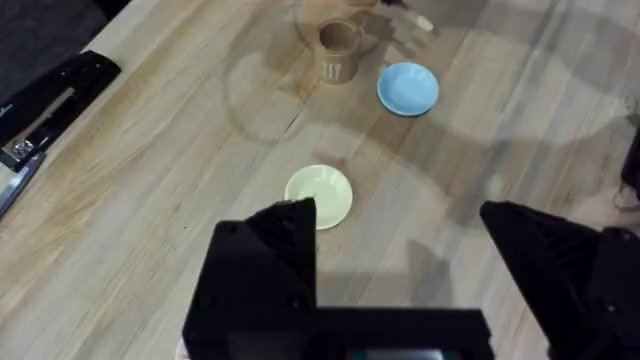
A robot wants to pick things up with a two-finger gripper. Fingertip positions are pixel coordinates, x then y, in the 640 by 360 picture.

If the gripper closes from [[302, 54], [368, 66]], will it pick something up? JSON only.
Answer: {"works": true}

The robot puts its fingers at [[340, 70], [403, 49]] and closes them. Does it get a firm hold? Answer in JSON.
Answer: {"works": false, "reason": "finger_hits_object"}

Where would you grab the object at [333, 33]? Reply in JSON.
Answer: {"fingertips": [[306, 51], [367, 54]]}

